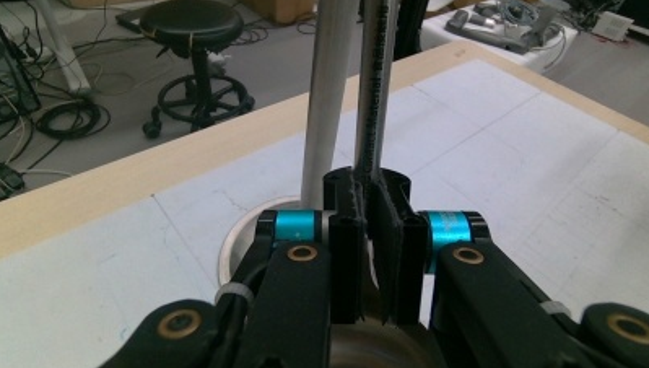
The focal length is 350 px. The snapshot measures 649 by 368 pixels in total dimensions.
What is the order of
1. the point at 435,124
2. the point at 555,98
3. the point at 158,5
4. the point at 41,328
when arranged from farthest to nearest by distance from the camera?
the point at 158,5 > the point at 555,98 > the point at 435,124 > the point at 41,328

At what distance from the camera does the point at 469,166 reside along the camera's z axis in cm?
43.1

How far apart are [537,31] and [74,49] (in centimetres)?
252.4

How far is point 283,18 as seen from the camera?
2.25 meters

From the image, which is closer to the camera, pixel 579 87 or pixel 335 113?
pixel 335 113

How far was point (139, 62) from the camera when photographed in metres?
1.74

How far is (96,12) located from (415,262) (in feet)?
8.55

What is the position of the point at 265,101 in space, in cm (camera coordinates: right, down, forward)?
(-27.1, -38.0, 163.6)

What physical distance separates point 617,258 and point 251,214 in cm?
37.3

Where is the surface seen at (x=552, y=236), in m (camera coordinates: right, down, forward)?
(0.239, 0.056, 0.366)

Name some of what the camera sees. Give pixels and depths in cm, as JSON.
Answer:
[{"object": "stool", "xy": [191, 35], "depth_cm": 104.1}, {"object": "metal stand", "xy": [329, 90], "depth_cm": 18.0}]

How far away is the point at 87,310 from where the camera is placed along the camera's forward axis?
262mm

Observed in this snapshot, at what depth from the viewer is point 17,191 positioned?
1109 millimetres

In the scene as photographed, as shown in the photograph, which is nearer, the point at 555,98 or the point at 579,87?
the point at 555,98

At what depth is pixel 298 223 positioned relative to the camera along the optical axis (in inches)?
3.36

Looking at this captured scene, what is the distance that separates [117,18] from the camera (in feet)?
6.48

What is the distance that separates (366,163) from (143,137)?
1.46 meters

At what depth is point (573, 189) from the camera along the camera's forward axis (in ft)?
1.39
